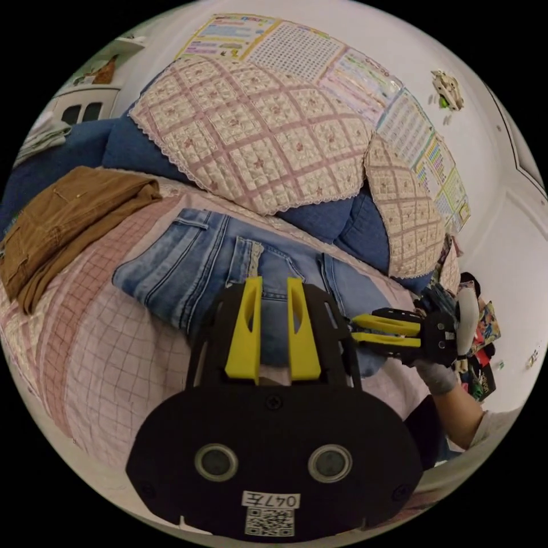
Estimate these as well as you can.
Measure the surface at (210, 256) to the surface at (233, 211), straight line. 31.1 cm
What is the direct line distance between the surface at (370, 160) and the surface at (213, 285)? 95.9 cm
From where this photo was taken, how far away is the surface at (233, 211)? 53.6 cm
